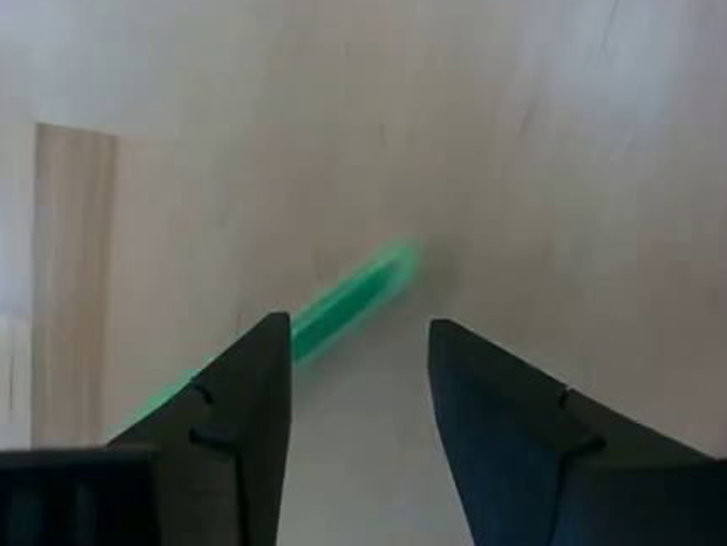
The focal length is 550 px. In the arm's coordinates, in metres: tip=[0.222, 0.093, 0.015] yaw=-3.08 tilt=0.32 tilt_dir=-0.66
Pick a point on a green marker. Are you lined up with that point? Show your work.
Green marker: at (345, 301)
Spot straight below the gripper: (370, 334)
Offset right in the image ~ -0.006 m
Offset up in the image ~ 0.007 m
Image right, in the arm's axes = (cos(yaw), sin(yaw)) = (cos(-3.08), sin(-3.08)) = (-0.998, -0.062)
Image up, in the arm's axes = (-sin(yaw), cos(yaw)) = (0.062, -0.998)
Move = offset right * image right + offset up * image up = -0.006 * (-0.998, -0.062) + 0.007 * (0.062, -0.998) = (0.006, -0.007) m
New position = tip + move = (0.222, 0.093) + (0.006, -0.007) = (0.228, 0.086) m
Length of the move = sqrt(0.006**2 + (-0.007)**2) = 0.009 m
Lined up (within 0.02 m)? 0.009 < 0.02, so yes
